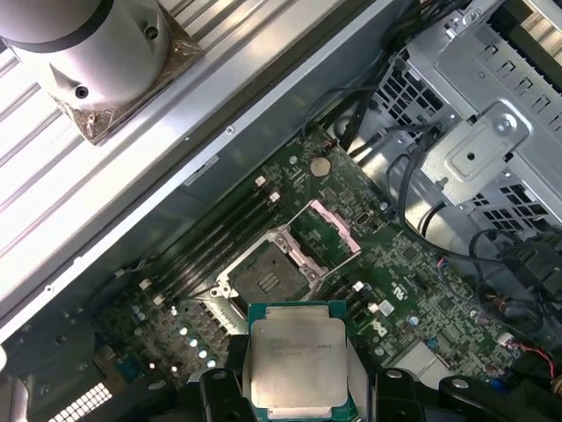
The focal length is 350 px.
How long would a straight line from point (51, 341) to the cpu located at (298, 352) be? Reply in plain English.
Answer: Roughly 20.0 cm in a straight line.
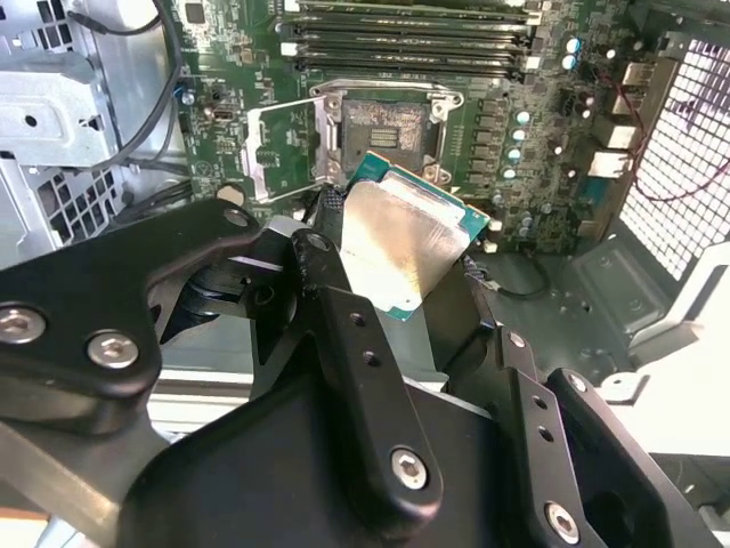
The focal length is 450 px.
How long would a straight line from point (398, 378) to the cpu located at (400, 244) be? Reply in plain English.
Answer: Roughly 7.3 cm in a straight line.
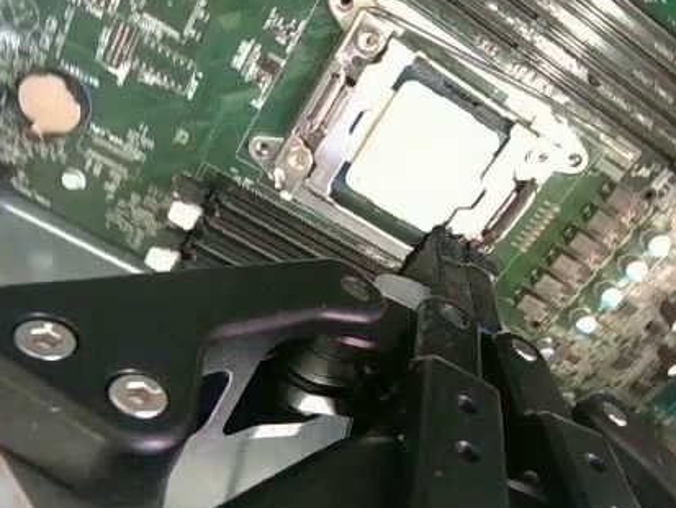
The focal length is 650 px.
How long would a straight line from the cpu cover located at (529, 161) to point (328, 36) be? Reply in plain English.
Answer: Roughly 7.8 cm in a straight line.
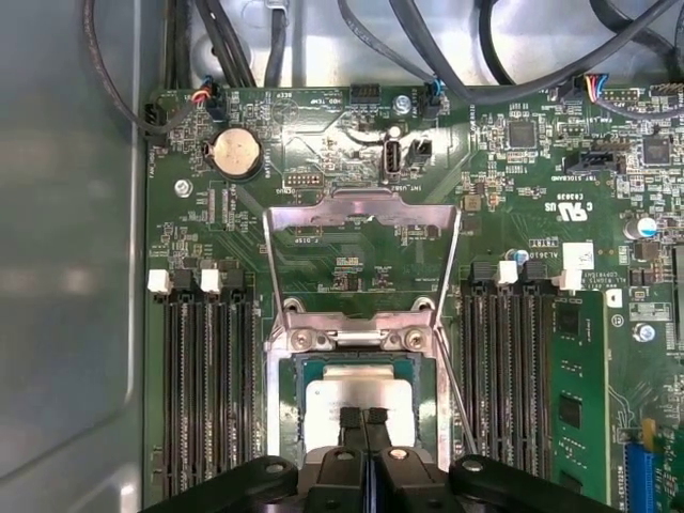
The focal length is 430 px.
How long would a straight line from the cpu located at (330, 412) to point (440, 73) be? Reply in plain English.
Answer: Roughly 13.4 cm in a straight line.
